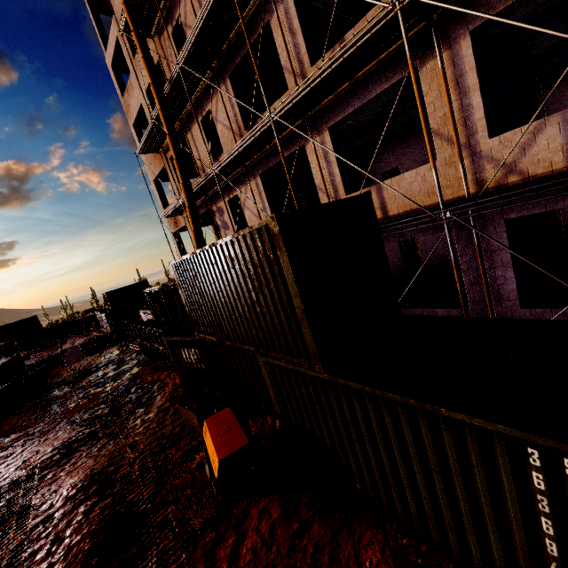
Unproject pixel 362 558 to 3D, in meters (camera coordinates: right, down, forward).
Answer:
(1.17, 4.08, 4.22)

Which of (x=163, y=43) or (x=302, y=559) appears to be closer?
(x=302, y=559)

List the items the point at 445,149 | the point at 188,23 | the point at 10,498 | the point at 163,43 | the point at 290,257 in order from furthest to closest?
the point at 163,43 > the point at 188,23 > the point at 10,498 > the point at 445,149 > the point at 290,257

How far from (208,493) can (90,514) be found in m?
2.89

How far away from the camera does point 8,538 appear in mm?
6711

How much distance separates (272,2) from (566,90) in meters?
13.9

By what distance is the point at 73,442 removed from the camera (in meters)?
10.5

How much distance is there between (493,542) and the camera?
3.15 meters

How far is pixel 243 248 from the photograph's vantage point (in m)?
5.30

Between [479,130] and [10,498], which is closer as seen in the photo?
[479,130]

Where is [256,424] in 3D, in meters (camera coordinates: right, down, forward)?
(-0.76, 3.97, 8.02)

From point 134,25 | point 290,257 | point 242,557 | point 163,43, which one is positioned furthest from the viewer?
point 163,43

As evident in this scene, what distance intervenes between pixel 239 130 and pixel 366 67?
636cm

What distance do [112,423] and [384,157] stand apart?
18.5m

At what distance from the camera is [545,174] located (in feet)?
18.9

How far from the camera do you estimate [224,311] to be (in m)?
6.98

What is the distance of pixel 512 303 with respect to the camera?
6.93 meters

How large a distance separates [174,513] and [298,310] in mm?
5421

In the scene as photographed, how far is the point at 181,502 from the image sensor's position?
621 cm

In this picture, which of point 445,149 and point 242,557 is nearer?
point 242,557

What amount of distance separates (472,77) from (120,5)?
65.9 ft

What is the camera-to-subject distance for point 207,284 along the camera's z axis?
727 cm

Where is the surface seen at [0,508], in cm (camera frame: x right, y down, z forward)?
(-814, 646, 815)
